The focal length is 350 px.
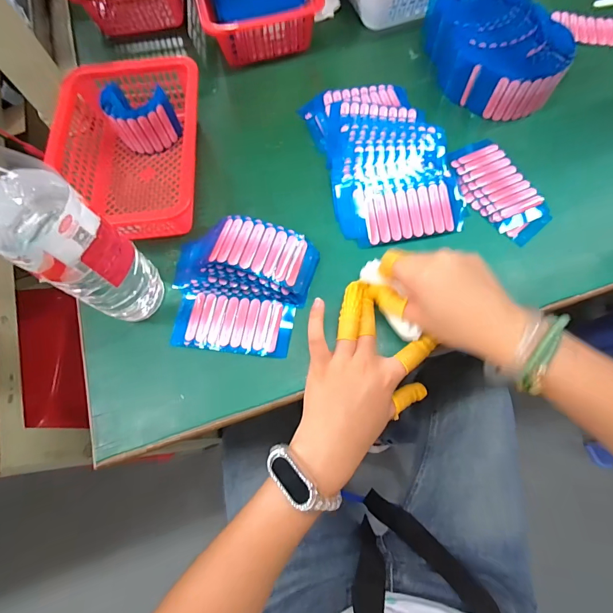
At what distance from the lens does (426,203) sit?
1.227 ft

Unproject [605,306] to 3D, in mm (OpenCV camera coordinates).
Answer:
(917, 1, 1075)

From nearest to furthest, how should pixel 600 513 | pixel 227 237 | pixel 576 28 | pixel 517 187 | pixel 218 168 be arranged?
pixel 227 237
pixel 517 187
pixel 218 168
pixel 576 28
pixel 600 513

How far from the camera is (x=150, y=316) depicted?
1.197 feet

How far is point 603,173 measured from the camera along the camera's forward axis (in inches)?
15.96

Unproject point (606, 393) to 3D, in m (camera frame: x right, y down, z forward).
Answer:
(0.216, 0.062, 0.252)

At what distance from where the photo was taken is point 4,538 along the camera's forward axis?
1.361m

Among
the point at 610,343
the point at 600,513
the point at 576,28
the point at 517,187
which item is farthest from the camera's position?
the point at 610,343

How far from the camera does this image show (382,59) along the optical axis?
0.490 m

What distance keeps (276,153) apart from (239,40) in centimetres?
16.3

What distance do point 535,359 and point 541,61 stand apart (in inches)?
13.80

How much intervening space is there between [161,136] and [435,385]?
1.868 feet

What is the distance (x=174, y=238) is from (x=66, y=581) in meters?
2.013

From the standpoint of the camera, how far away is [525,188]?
15.33 inches

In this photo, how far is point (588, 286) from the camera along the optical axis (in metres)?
0.353

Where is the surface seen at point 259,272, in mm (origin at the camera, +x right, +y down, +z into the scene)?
(-45, -32, 334)

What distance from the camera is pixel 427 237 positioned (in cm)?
37.5

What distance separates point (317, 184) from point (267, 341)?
19.3 cm

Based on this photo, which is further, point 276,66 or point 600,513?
point 600,513

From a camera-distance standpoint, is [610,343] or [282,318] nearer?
[282,318]

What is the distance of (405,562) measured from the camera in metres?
0.434

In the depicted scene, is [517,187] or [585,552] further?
[585,552]

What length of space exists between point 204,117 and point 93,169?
15.3cm
